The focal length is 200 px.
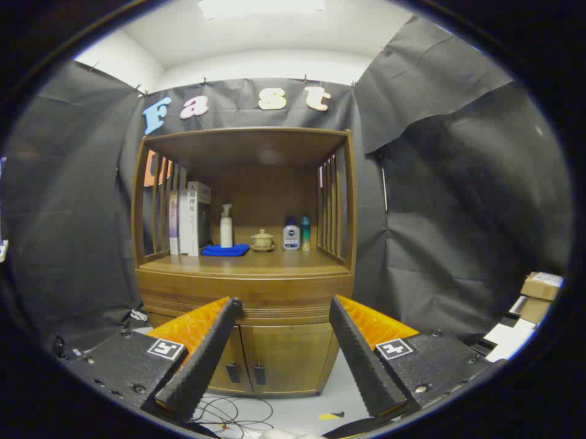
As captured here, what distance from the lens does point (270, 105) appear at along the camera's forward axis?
1044mm

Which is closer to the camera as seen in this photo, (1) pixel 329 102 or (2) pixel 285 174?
(2) pixel 285 174

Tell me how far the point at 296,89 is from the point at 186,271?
1370mm

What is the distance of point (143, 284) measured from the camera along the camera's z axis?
1.192 ft

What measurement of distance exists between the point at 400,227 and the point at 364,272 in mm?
342

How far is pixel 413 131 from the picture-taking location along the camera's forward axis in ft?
2.550

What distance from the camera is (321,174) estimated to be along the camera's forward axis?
725 millimetres

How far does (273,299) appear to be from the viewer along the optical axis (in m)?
0.403

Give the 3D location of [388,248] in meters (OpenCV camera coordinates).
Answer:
(0.508, 0.174, 0.946)

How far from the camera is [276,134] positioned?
0.456 m

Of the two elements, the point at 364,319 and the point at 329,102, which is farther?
the point at 329,102

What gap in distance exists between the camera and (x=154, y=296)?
1.201 ft

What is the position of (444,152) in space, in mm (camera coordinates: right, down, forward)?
(671, -343, 617)

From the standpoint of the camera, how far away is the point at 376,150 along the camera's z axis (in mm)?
1021

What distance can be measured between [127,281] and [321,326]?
4.532 ft

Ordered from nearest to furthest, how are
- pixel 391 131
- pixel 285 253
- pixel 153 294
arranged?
1. pixel 153 294
2. pixel 285 253
3. pixel 391 131

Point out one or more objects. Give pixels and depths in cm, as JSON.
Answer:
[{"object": "white spray bottle", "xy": [226, 227], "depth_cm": 70.3}, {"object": "small lidded cup", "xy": [262, 241], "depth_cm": 68.4}, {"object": "wooden cabinet", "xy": [246, 200], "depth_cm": 75.1}, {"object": "countertop stand books", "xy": [188, 219], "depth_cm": 56.8}]

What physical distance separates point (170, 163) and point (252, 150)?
33.3 centimetres
